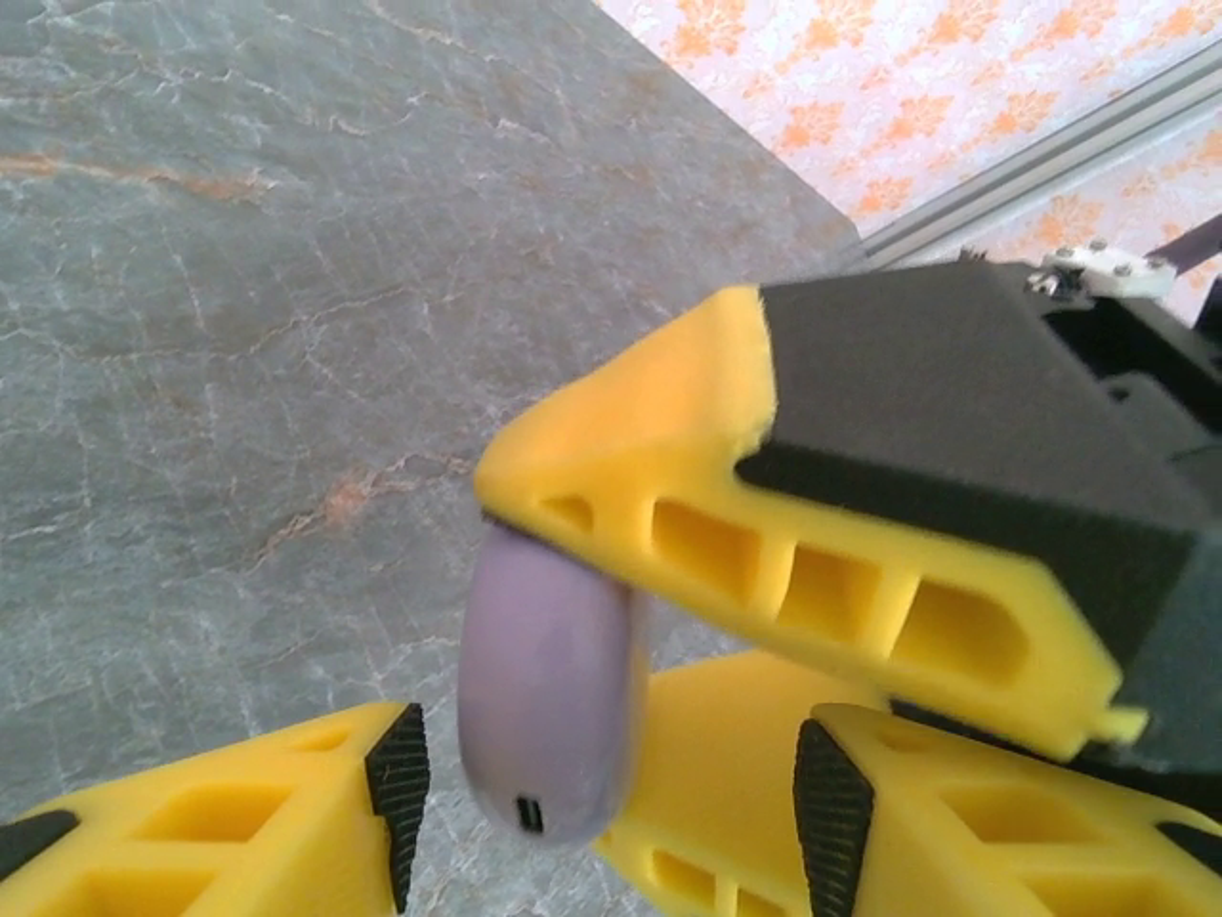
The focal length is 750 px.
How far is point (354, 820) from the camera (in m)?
0.07
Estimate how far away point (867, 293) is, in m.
0.09
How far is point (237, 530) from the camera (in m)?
0.19
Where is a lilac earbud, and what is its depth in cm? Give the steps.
Position in the image: (554, 654)
Endpoints: (528, 833), (569, 555)
Size in pixels = √((569 − 528)² + (833 − 555)²) = 281 px
Physical size ≈ 3.2 cm
Distance = focal length × physical size / size in pixels = 750 × 3.2 / 281 = 8.5 cm
